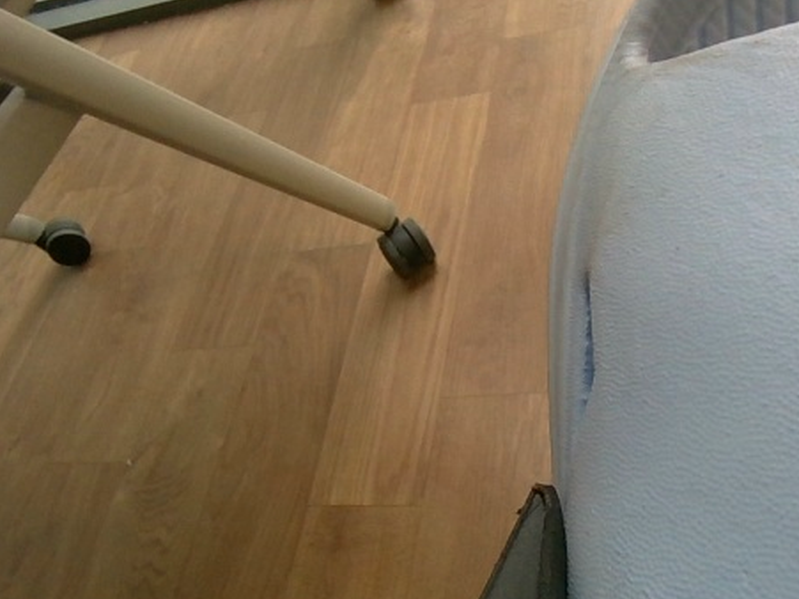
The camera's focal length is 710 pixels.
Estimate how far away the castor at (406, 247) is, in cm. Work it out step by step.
Physical span ≈ 5.2 cm
Edge pixels: (393, 227), (422, 271)
Apparent span = √((422 − 393)² + (271 − 227)²) = 53 px
Depth = focal length × physical span / apparent span = 710 × 5.2 / 53 = 69.7 cm
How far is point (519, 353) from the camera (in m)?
0.639
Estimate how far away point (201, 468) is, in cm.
67.5
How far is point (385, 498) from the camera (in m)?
0.600
